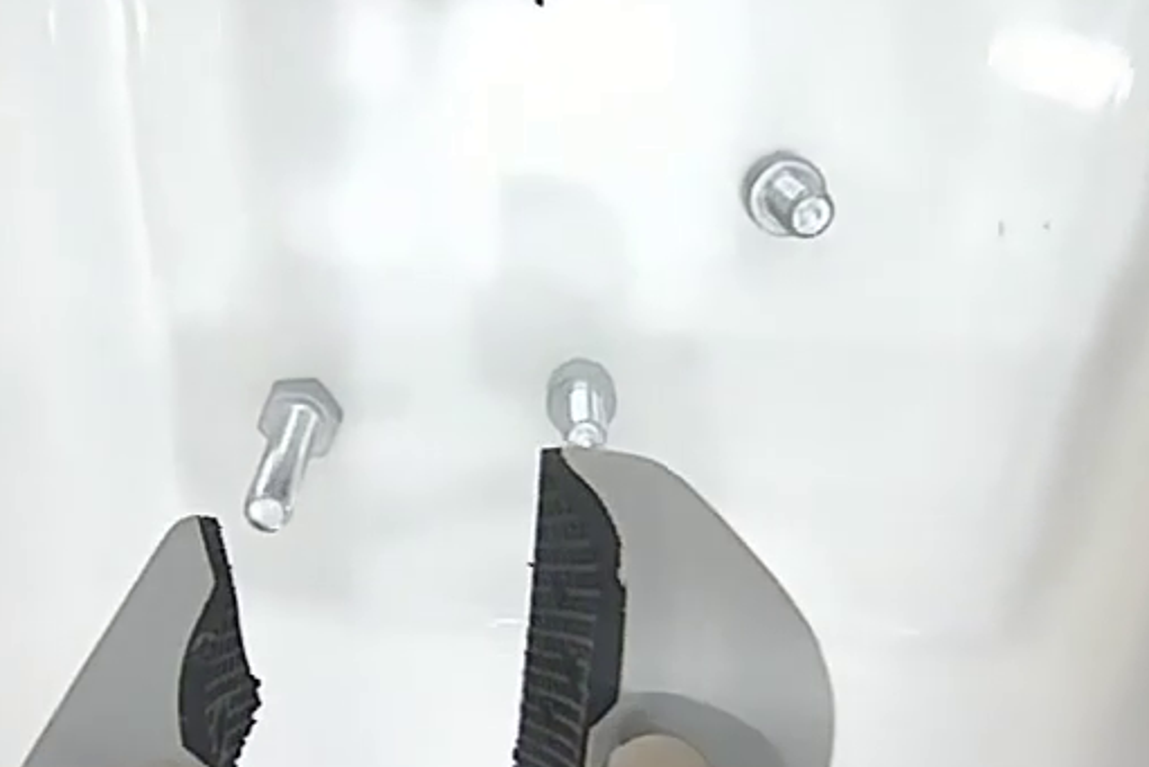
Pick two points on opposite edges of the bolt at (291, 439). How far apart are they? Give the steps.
Actual size ≈ 3.2 cm
Endpoints: (256, 528), (316, 378)
Size in pixels = sqrt((316 - 256)^2 + (528 - 378)^2) = 162 px
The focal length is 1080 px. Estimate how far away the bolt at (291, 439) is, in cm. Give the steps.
Depth = focal length * actual size / size in pixels = 1080 * 3.2 / 162 = 21.3 cm
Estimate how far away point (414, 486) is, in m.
0.212
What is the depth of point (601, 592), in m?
0.107
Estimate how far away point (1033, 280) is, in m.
0.185
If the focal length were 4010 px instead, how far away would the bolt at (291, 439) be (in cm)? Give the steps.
Depth = focal length * actual size / size in pixels = 4010 * 3.2 / 162 = 79.2 cm
